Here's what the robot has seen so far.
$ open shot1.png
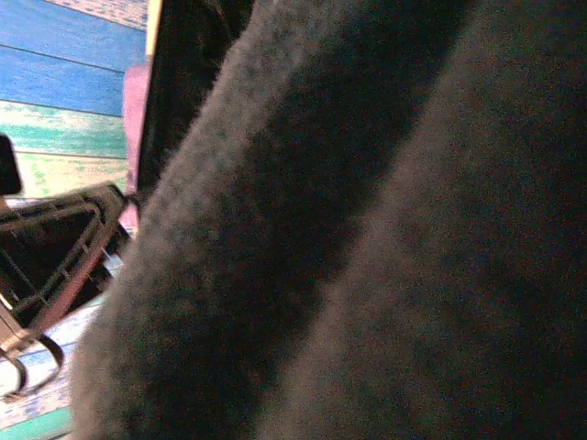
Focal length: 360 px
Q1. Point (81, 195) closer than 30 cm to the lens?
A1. yes

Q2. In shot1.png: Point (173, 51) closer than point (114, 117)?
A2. yes

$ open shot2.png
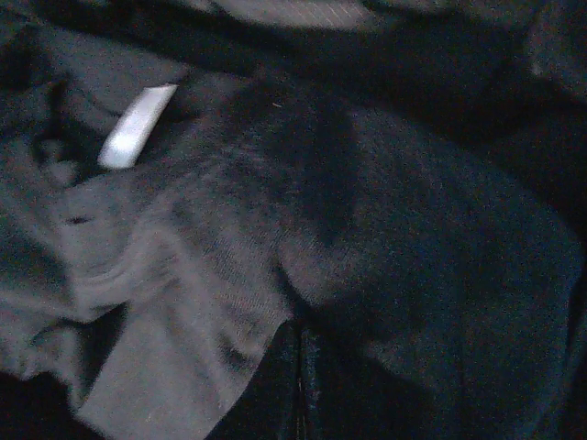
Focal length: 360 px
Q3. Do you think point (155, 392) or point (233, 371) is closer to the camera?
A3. point (233, 371)

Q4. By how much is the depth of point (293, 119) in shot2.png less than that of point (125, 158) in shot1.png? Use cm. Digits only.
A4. 59.1

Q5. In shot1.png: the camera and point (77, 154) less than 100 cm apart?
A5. yes

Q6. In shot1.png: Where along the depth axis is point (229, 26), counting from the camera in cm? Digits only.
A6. 33.2

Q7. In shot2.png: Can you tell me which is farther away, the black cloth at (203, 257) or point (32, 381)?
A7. point (32, 381)

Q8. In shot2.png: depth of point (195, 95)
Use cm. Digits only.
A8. 16.9

